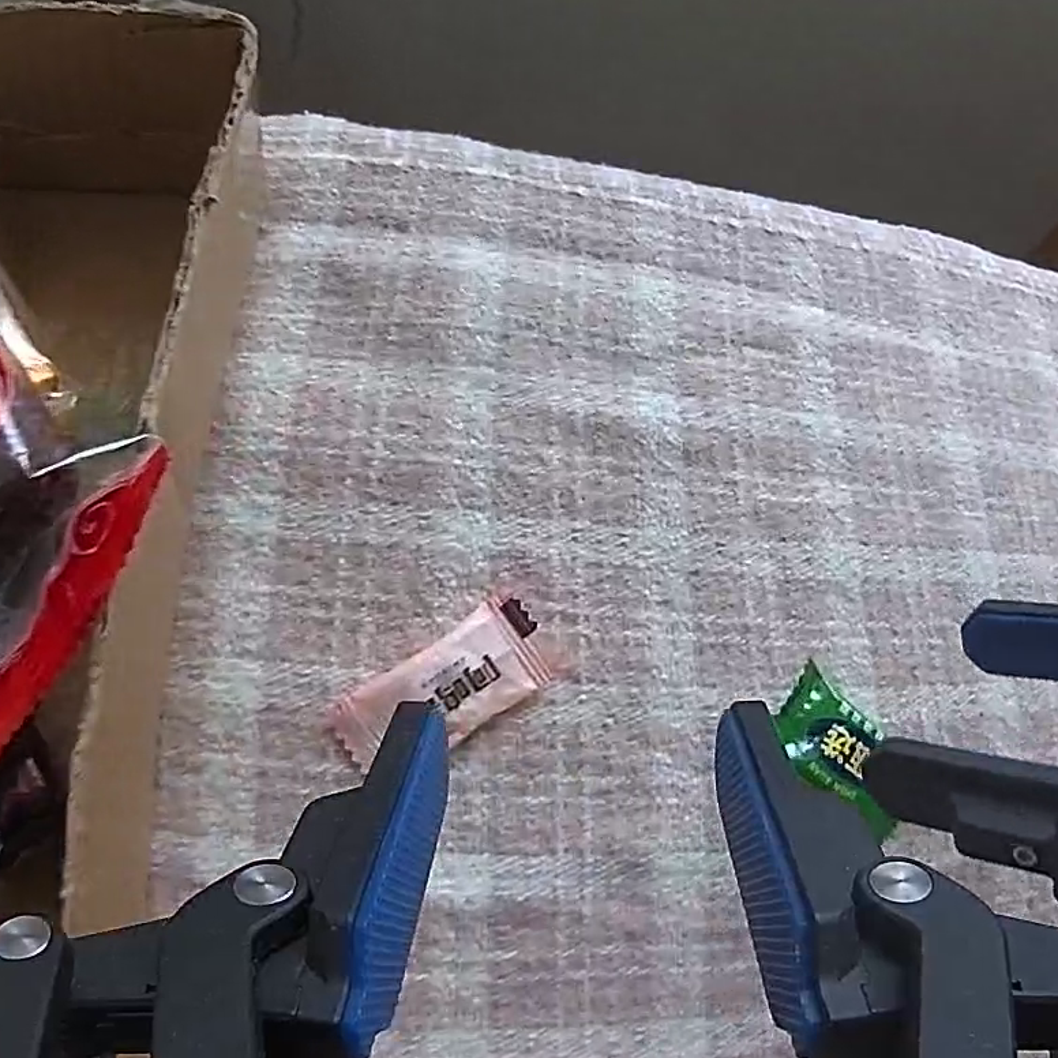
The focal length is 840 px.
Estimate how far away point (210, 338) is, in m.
0.16
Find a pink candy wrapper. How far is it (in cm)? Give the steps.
Position in the image: (480, 670)
Endpoints: (417, 653), (471, 732)
Span in the image = sqrt((471 - 417)^2 + (732 - 653)^2) = 96 px
Physical span: about 2.0 cm
Depth = focal length * physical span / span in the image = 840 * 2.0 / 96 = 17.5 cm
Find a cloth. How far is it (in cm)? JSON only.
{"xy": [738, 435], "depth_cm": 21.7}
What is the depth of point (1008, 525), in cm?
23.1
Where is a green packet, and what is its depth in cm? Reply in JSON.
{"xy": [829, 736], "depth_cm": 18.6}
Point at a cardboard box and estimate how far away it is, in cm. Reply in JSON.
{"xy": [109, 127], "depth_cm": 17.8}
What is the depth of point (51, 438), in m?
0.10
